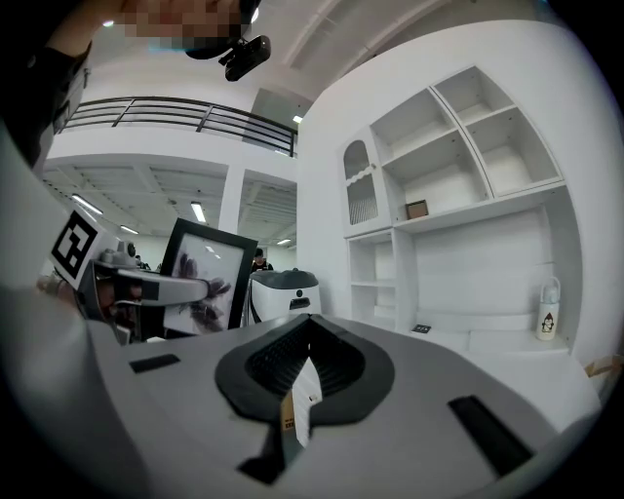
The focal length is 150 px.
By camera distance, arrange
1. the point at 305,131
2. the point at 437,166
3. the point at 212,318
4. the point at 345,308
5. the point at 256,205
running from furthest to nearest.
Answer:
1. the point at 256,205
2. the point at 305,131
3. the point at 345,308
4. the point at 437,166
5. the point at 212,318

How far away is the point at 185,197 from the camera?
97.07 inches

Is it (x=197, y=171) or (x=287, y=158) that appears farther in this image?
(x=287, y=158)

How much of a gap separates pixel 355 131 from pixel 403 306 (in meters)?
1.425

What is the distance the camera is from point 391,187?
0.656 metres

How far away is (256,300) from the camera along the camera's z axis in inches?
40.39

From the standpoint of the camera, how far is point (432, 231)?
635mm

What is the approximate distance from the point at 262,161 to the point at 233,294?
2.123 meters

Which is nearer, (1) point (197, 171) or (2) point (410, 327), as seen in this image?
(2) point (410, 327)

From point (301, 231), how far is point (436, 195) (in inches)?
57.73

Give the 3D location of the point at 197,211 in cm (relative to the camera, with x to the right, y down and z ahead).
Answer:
(-246.0, -73.2, 265.5)

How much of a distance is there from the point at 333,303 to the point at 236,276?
3.975ft

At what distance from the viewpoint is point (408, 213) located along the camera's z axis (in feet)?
2.360

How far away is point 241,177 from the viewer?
1.630 metres

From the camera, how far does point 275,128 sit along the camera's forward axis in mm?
2235

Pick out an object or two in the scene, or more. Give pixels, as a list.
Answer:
- small label (300, 402)

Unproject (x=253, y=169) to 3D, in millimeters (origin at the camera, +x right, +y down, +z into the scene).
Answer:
(-762, -1009, 1730)

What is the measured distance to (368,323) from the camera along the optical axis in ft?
2.466
